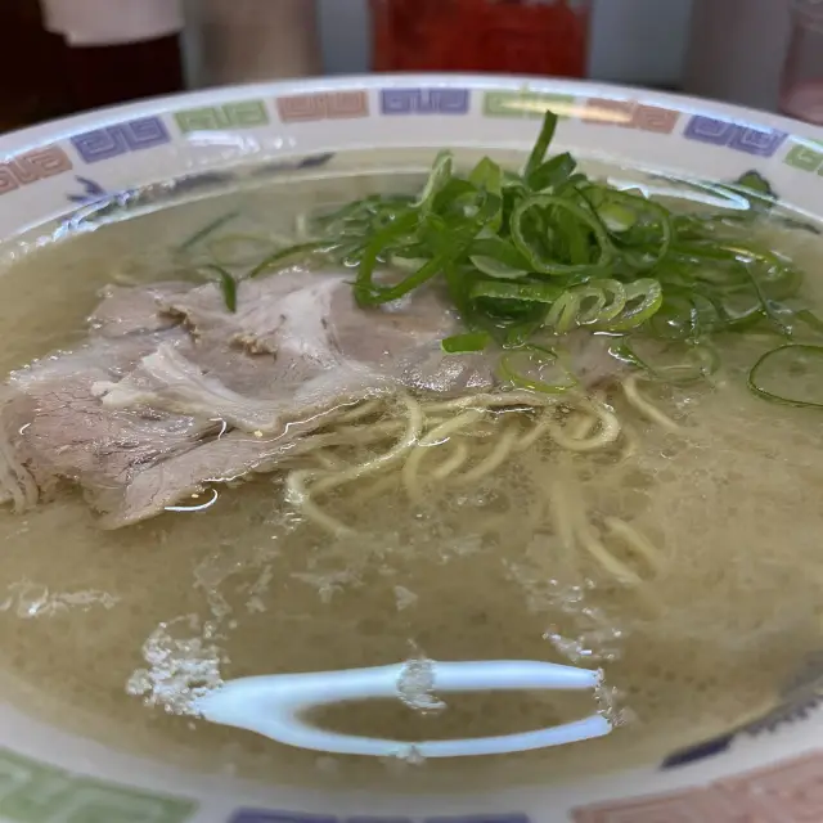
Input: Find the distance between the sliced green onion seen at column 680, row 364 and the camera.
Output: About 30.8 centimeters from the camera.
